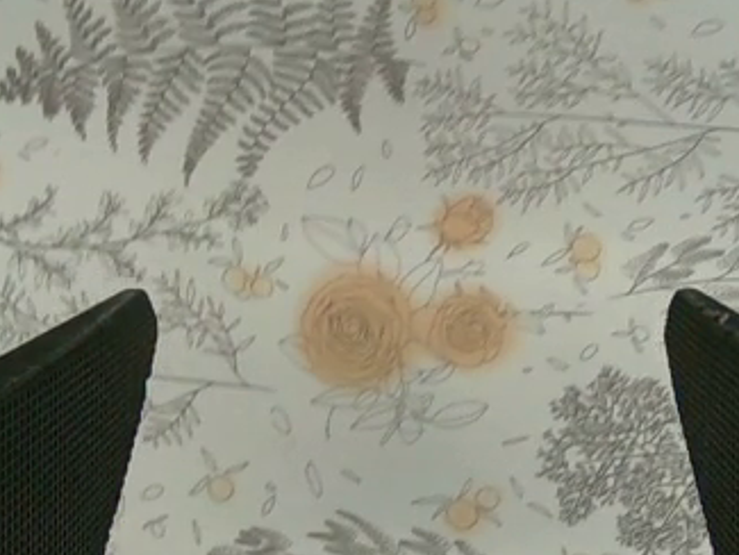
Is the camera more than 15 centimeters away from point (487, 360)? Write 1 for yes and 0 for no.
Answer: 1
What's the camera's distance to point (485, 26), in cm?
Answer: 32.1 centimeters
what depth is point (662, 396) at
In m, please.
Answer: 0.323 meters
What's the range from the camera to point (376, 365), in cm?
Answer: 33.2 centimeters
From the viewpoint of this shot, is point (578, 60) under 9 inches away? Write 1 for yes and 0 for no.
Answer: 0
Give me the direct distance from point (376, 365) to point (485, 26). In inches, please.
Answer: 5.2 inches
